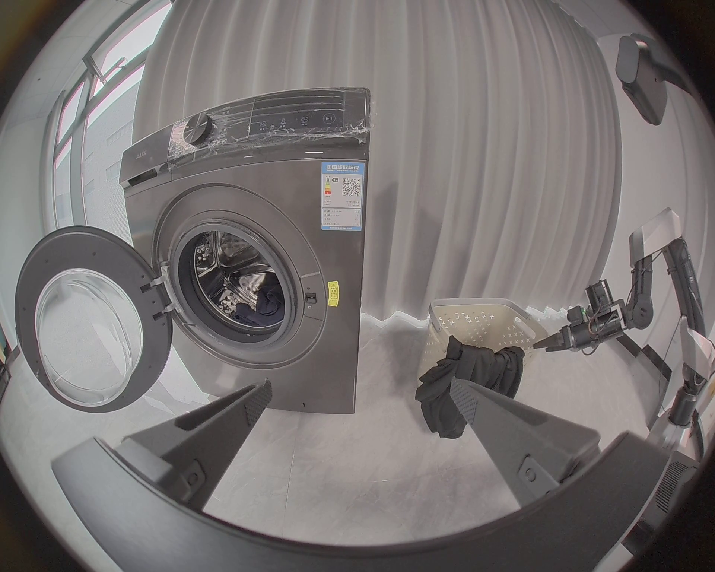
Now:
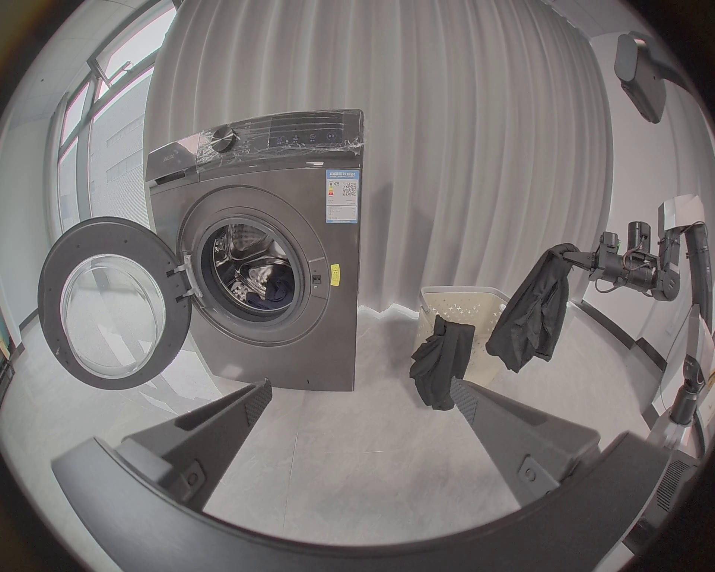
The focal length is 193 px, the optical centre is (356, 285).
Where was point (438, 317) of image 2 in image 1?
[452, 339]
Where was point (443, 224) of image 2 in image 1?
[452, 228]
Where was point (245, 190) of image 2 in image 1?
[222, 190]
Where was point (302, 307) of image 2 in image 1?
[294, 328]
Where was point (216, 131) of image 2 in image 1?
[190, 119]
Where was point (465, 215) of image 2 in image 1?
[476, 218]
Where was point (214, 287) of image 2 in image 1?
[196, 301]
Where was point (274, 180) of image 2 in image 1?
[256, 176]
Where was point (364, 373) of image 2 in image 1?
[366, 392]
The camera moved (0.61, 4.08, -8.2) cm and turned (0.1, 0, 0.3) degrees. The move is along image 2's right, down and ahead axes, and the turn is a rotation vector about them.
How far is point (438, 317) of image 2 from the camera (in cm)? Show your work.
In image 1: (452, 339)
Lens distortion: too large to triangulate
Depth ≈ 52.7 cm
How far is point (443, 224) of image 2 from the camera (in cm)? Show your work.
In image 1: (452, 228)
Lens distortion: too large to triangulate
Depth ≈ 94.9 cm
